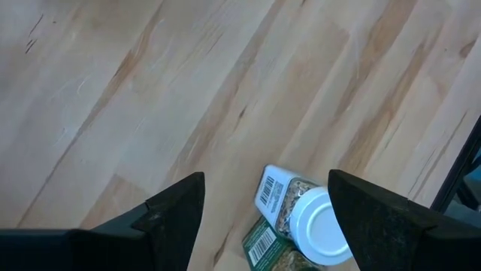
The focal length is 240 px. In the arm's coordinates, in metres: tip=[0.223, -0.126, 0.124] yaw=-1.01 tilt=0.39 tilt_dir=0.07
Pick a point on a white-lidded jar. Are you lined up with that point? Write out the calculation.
White-lidded jar: pixel (312, 221)
Going straight down, the gripper lands at: (226, 156)
Error right in the picture ≈ 0.037 m
Error up in the picture ≈ -0.031 m
Picture right, in the arm's axes = (cos(yaw), sin(yaw)) = (cos(-1.01), sin(-1.01)) = (0.532, -0.847)
Picture up, in the arm's axes = (-sin(yaw), cos(yaw)) = (0.847, 0.532)
Move = error right · picture right + error up · picture up = 0.037 · (0.532, -0.847) + (-0.031) · (0.847, 0.532) = (-0.007, -0.048) m
Goal = tip + move = (0.223, -0.126) + (-0.007, -0.048) = (0.216, -0.174) m
Length of the move = √((-0.007)² + (-0.048)²) = 0.049 m
Lined up (within 0.02 m)? 0.049 ≥ 0.02, so no
